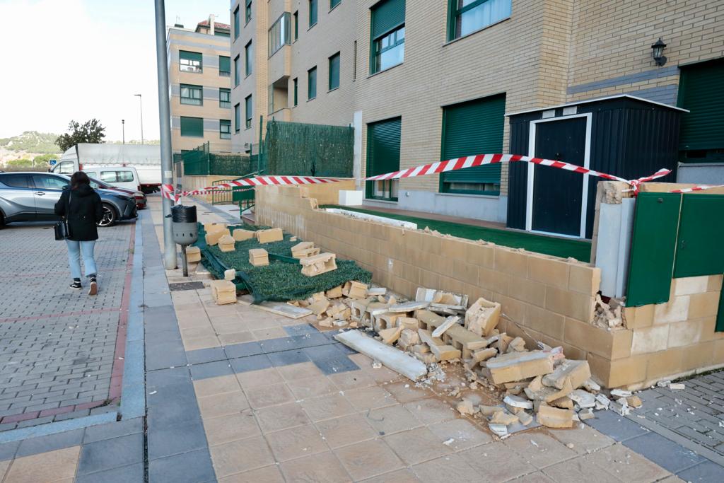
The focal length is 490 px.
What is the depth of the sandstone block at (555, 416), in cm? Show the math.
Edges: (536, 414), (574, 422)
Real size ≈ 28.9 cm
Size in pixels = √((574 − 536)² + (422 − 414)²) = 39 px
Distance from the camera = focal length × real size / size in pixels = 490 × 28.9 / 39 = 363.1 cm
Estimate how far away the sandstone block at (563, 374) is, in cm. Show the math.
Edges: (542, 377), (591, 376)
Real size ≈ 38.3 cm
Size in pixels = √((591 − 542)² + (377 − 376)²) = 49 px
Distance from the camera = focal length × real size / size in pixels = 490 × 38.3 / 49 = 383.0 cm
